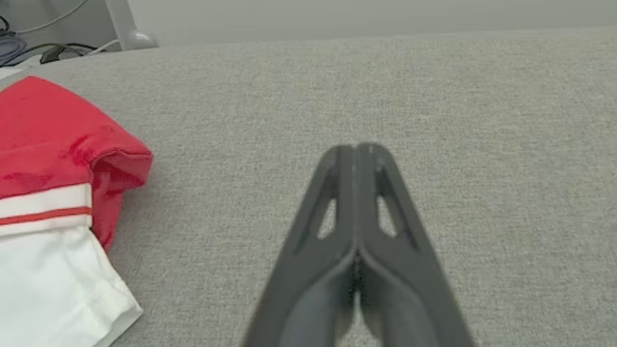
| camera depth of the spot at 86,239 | 0.262 metres |
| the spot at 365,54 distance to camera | 0.430 metres |
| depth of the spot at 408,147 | 0.332 metres |
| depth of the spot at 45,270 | 0.252 metres |
